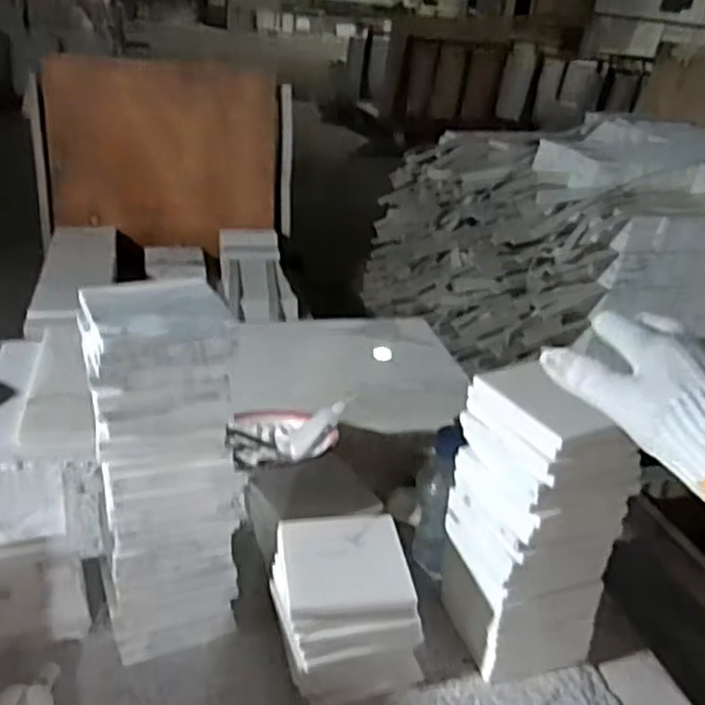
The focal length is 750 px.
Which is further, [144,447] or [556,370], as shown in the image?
[144,447]

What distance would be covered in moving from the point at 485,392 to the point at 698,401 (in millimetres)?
191

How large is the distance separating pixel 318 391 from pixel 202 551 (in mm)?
393

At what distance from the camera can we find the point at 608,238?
7.022 feet

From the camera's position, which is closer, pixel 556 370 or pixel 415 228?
pixel 556 370

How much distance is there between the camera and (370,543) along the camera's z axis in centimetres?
63.9

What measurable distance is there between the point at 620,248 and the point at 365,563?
1.759 m

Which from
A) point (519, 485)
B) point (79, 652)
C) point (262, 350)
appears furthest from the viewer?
point (262, 350)

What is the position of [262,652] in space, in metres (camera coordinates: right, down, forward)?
(-0.080, 0.268, 0.667)

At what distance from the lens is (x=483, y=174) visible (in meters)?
2.610

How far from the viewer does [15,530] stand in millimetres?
613

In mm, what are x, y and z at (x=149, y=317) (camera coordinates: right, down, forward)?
(-152, -26, 558)

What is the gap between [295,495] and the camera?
0.749 meters

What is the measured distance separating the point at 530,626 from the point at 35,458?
59.2 centimetres

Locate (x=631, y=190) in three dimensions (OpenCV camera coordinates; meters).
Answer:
(0.875, -0.509, 2.351)

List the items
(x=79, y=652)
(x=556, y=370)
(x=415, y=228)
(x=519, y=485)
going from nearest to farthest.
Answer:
(x=556, y=370) → (x=519, y=485) → (x=79, y=652) → (x=415, y=228)

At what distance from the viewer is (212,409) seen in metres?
0.609

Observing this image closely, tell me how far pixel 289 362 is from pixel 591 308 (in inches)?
57.20

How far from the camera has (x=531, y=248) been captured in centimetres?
228.6

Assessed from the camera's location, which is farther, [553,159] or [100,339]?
[553,159]

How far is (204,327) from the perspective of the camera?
0.553 m

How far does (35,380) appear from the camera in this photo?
3.369ft

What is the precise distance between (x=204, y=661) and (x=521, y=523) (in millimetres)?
307
